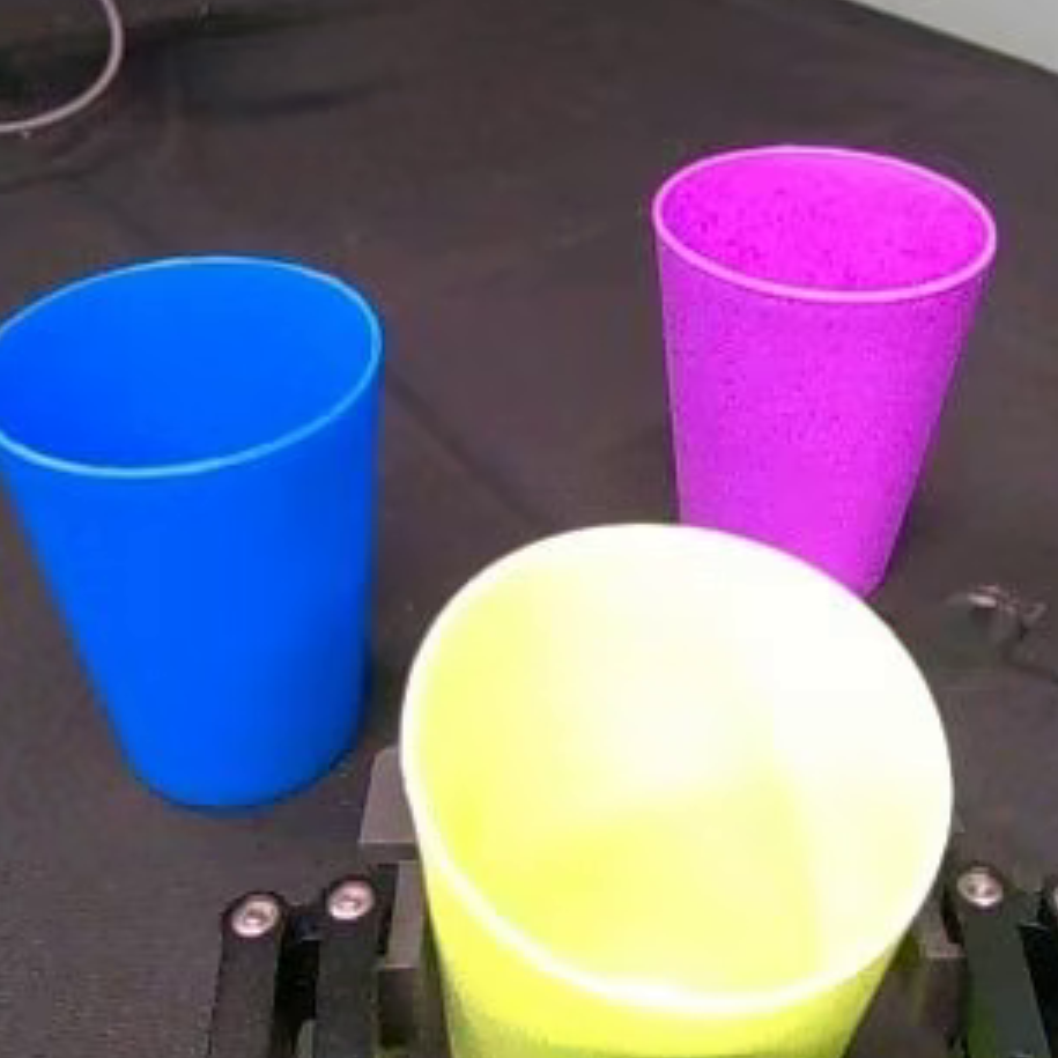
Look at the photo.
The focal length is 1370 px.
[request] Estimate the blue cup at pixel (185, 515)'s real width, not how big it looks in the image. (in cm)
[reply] 5.3
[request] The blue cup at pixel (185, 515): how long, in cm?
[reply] 9.5
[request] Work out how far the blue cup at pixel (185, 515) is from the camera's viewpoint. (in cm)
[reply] 19.1
